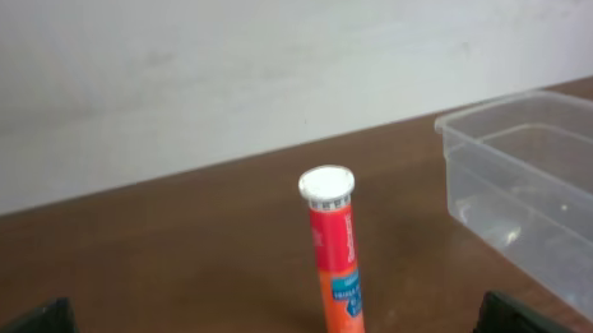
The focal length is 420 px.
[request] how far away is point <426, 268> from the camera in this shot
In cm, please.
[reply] 36.5cm.
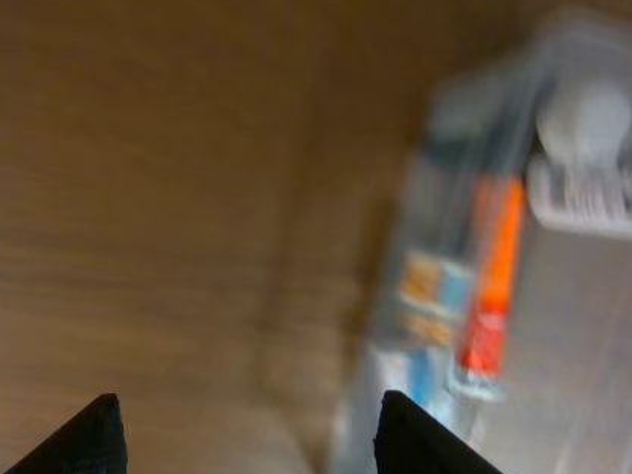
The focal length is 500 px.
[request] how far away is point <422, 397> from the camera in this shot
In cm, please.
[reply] 30.9cm.
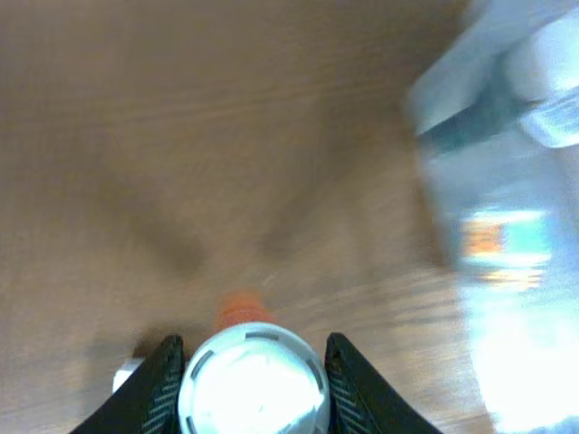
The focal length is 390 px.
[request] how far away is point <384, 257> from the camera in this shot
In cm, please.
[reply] 27.5cm.
